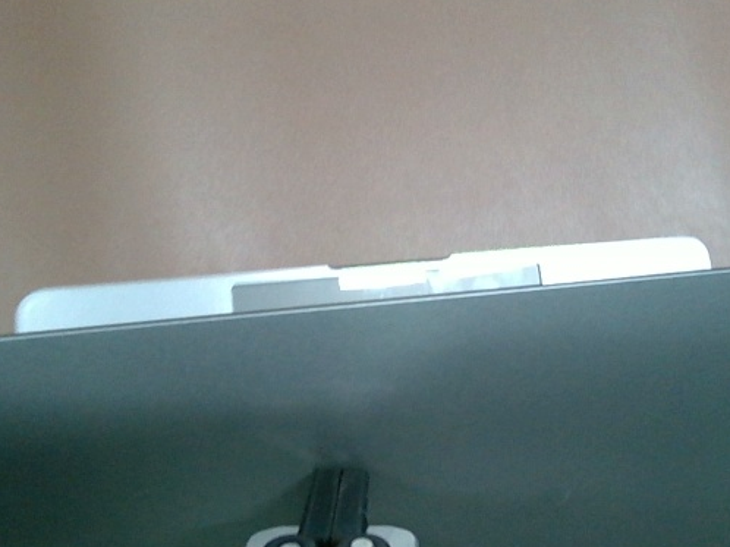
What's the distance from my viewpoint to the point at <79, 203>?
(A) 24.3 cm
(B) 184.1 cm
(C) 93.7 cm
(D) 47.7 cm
(A)
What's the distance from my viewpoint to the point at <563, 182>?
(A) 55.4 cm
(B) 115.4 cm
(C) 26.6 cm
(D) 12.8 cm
(C)
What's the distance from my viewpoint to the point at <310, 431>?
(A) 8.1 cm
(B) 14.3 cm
(B)
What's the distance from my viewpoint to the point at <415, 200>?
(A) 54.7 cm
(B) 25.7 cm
(B)
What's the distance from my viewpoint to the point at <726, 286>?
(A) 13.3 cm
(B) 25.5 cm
(A)
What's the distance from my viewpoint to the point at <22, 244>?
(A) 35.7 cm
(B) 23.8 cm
(B)
